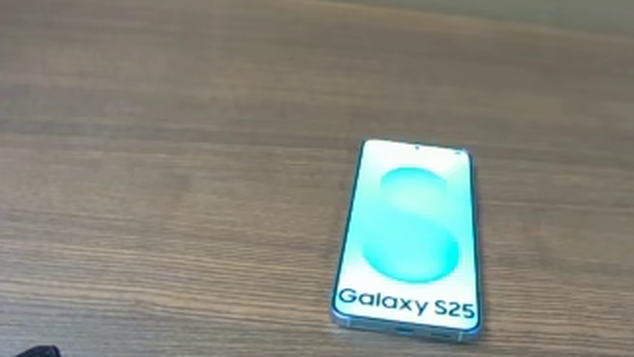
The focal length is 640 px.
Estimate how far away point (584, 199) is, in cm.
39.0
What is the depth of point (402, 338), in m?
0.286
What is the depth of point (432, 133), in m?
0.431
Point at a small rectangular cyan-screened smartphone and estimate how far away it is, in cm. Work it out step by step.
Pixel: (408, 272)
Edge pixels: (346, 230), (476, 247)
Size in pixels = sqrt((476 - 346)**2 + (247 - 230)**2) = 131 px
Real size ~ 6.8 cm
Distance from the camera = focal length * real size / size in pixels = 640 * 6.8 / 131 = 33.2 cm
